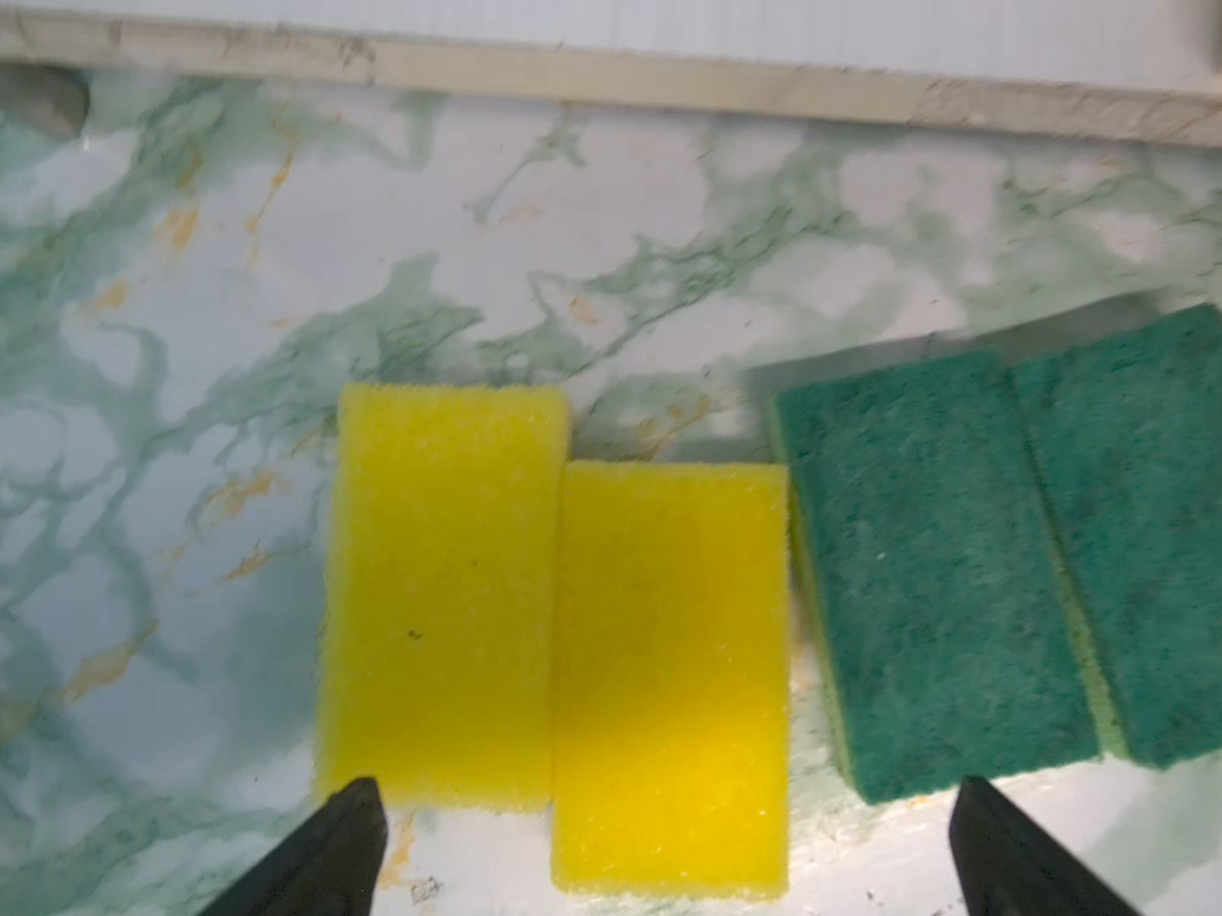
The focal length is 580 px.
right or left: where does the green sponge at (1214, 621) have to go to get to the yellow sponge at (670, 653)?
Answer: Left.
At a 0.14 meters opening, is the yellow sponge at (670, 653) too wide for the gripper fingers?
Answer: Nope.
